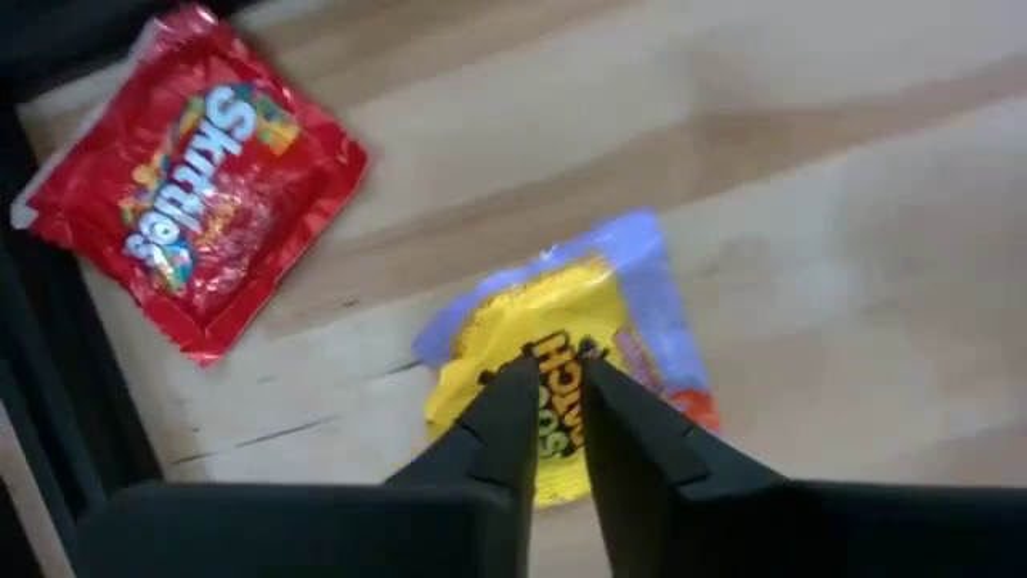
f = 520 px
Edge to edge, how wide is the red candy packet located at <191, 177>?
[1] 38 millimetres
[2] 68 millimetres
[3] 12 millimetres
[4] 22 millimetres
[2]
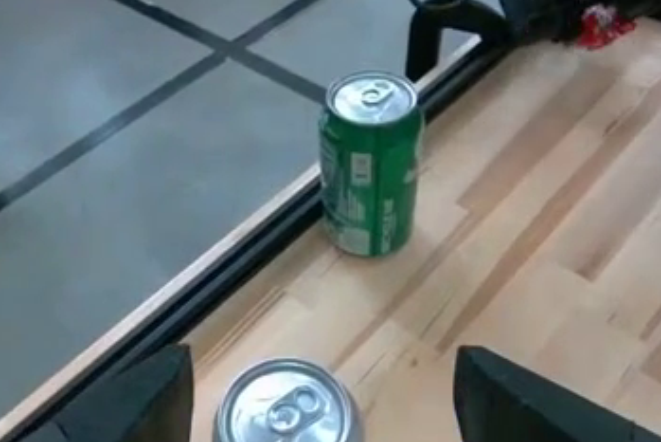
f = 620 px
Edge to edge, how wide is the green can located at <370, 164>?
[1] 100 millimetres
[2] 36 millimetres
[3] 22 millimetres
[4] 60 millimetres
[4]
